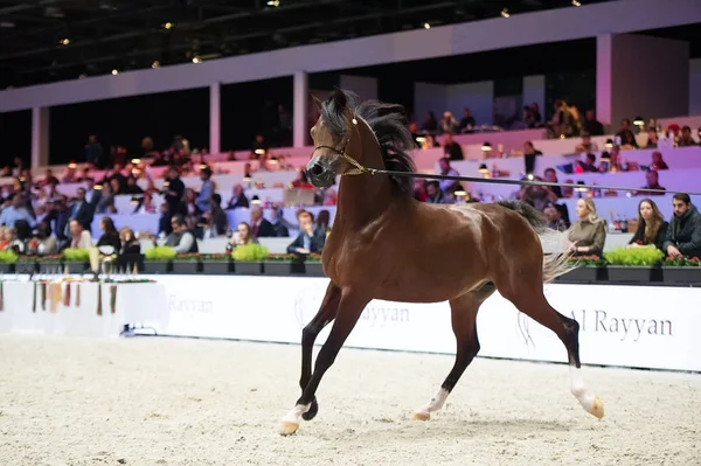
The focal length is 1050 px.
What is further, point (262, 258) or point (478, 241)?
point (262, 258)

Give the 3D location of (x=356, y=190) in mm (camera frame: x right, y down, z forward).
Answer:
(46, -302, 7551)

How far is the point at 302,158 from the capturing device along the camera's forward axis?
2253 centimetres

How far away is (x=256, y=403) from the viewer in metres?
8.62

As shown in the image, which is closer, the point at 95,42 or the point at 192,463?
the point at 192,463

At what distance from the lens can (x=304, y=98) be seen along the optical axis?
85.3ft

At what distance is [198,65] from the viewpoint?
28.8 meters

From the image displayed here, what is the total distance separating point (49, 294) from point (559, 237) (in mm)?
9351

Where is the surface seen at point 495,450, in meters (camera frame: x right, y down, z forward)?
(0.90, 1.35, 6.50)

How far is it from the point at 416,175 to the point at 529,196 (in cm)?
741

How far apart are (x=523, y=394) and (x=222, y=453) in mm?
3716

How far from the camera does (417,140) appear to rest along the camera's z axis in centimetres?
1989

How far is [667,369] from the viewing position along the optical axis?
10.7 meters

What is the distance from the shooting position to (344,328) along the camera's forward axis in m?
7.27

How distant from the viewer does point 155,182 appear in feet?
75.1

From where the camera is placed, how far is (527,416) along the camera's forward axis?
26.5 ft

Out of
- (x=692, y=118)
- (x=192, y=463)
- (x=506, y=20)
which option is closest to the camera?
(x=192, y=463)

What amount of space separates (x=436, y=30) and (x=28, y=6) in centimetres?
929

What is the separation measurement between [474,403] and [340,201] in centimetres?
229

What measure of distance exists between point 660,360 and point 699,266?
40.5 inches

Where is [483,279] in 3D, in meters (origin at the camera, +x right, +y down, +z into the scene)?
(1.02, 0.36, 8.05)

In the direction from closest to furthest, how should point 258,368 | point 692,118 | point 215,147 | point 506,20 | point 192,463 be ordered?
point 192,463
point 258,368
point 692,118
point 506,20
point 215,147
